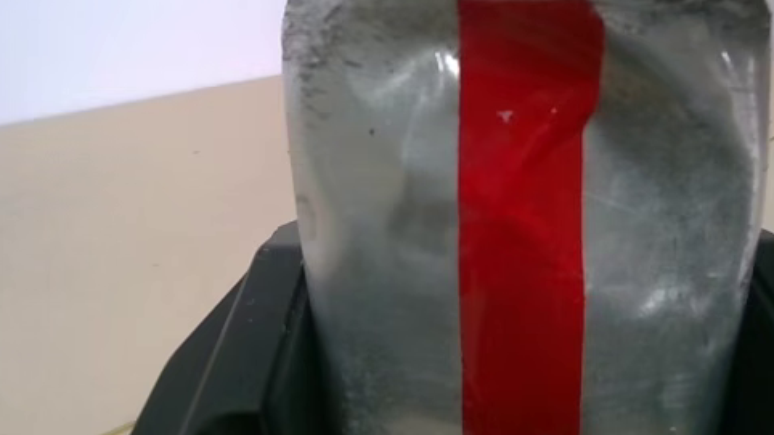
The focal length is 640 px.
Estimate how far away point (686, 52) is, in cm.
5.7
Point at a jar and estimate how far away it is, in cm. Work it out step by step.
Location: (527, 238)
Opposite edges: (296, 186), (762, 179)
Size in the image = √((762 - 296)² + (186 - 179)²) = 466 px
True size ≈ 4.5 cm
Depth = focal length · true size / size in the image = 640 · 4.5 / 466 = 6.2 cm
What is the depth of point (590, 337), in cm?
6.1
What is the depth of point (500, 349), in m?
0.061
